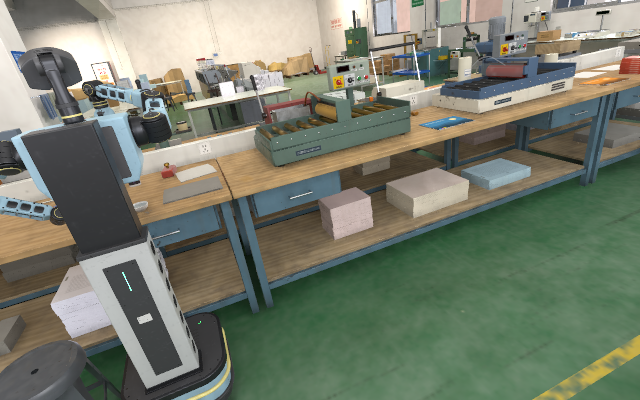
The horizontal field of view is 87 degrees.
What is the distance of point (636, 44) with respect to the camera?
12.051 ft

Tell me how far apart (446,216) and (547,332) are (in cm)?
96.1

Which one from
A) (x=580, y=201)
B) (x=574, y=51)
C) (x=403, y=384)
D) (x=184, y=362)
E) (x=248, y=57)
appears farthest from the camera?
(x=248, y=57)

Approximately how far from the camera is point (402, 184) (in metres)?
2.633

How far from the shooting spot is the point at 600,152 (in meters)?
2.806

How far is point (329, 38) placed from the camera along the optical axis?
16845 millimetres

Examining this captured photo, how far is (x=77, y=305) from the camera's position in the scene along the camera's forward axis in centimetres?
177.6

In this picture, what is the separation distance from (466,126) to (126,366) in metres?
2.289

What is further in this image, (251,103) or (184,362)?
(251,103)

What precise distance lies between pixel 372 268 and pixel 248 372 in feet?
3.327

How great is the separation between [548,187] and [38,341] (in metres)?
3.804

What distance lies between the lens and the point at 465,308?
1.865 m

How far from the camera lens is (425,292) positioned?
201.9cm

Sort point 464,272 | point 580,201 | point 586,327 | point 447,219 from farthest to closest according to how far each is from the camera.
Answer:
point 580,201 → point 447,219 → point 464,272 → point 586,327

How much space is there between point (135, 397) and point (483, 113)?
8.540ft

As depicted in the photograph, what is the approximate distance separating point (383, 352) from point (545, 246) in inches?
54.36

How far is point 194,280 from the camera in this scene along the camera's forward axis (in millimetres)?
2150

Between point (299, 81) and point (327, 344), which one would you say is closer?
point (327, 344)

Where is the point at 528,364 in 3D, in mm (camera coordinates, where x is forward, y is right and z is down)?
(1521, 934, 737)

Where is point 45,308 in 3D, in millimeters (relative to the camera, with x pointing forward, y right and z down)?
(2104, -1703, 673)

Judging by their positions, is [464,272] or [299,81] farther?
[299,81]

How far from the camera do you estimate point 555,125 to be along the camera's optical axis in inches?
97.52

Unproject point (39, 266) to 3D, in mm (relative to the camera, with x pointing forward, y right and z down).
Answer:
(2488, -2057, 488)
